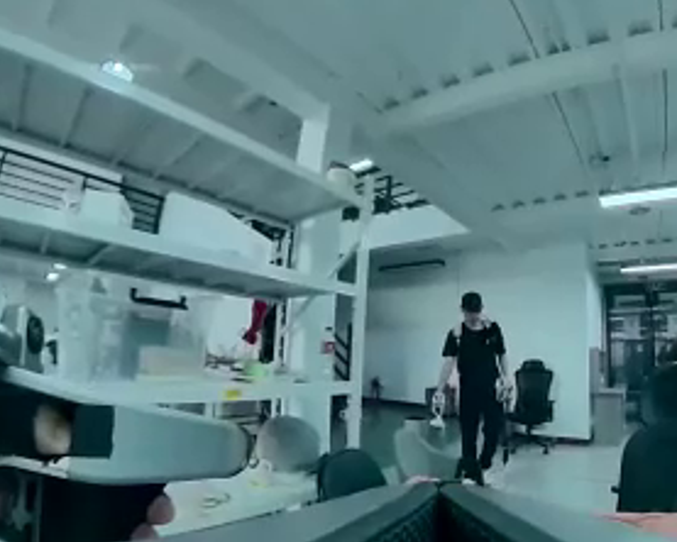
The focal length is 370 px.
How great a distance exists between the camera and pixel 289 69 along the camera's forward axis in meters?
2.060

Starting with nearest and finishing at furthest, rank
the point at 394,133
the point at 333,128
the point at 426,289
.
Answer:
1. the point at 333,128
2. the point at 394,133
3. the point at 426,289

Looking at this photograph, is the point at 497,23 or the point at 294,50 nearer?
the point at 497,23

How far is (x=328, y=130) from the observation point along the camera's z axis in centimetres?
221.4

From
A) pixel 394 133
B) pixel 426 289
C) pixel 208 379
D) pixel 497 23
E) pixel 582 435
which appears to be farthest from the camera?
pixel 426 289

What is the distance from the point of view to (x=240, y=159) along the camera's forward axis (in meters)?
1.399

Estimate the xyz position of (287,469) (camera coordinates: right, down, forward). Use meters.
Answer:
(-0.244, 0.812, 1.442)

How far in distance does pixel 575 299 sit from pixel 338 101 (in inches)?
146.07

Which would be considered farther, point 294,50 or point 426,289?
point 426,289

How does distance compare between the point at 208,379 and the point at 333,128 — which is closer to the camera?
the point at 208,379

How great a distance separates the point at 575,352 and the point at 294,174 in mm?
4138

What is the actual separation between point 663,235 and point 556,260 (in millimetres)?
1564

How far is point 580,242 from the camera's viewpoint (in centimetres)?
404.4

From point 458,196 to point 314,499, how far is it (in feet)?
9.642

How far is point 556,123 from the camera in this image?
2297mm

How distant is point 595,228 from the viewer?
3819mm

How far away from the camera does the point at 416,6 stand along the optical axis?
1.684 m

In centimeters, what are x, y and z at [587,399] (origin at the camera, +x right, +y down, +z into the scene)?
(298.9, 159.4, 364.1)

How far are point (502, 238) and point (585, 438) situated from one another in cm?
276.0

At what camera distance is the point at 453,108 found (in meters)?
2.160

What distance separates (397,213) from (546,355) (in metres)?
2.697

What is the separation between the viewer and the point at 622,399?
356.1cm

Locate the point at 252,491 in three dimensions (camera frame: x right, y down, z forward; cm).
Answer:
(-34.3, 78.0, 123.4)
